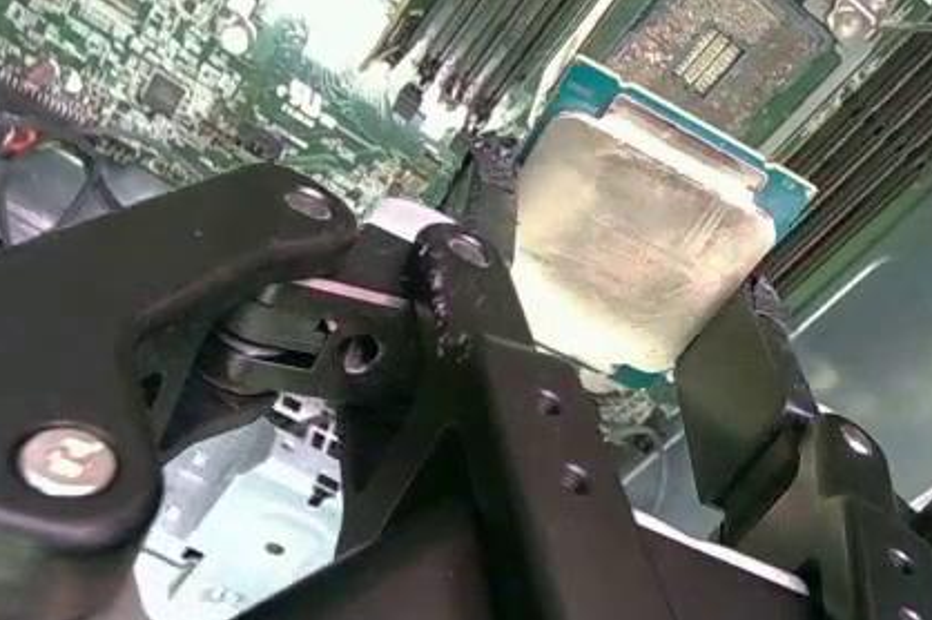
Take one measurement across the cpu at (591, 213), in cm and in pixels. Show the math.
Actual size ~ 4.1 cm
Endpoints: (516, 172), (730, 291)
Apparent size = sqrt((730 - 516)**2 + (291 - 172)**2) = 245 px
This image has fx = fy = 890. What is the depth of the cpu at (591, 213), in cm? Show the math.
Depth = focal length * actual size / apparent size = 890 * 4.1 / 245 = 14.9 cm
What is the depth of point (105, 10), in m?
0.267
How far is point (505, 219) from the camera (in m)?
0.131
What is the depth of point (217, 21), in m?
0.268
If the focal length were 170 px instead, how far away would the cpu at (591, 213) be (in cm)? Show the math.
Depth = focal length * actual size / apparent size = 170 * 4.1 / 245 = 2.8 cm
